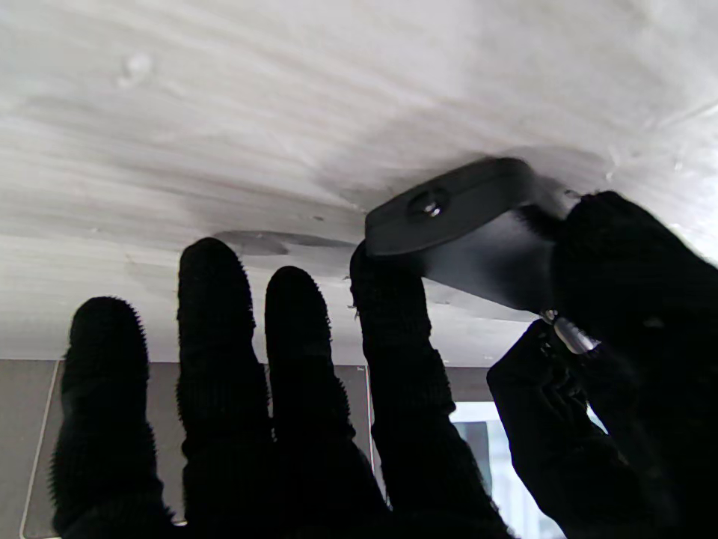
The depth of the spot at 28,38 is 48 mm.
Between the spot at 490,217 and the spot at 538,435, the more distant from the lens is the spot at 538,435.
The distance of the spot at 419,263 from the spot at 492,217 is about 21 mm.
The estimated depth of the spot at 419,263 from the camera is 90 mm.
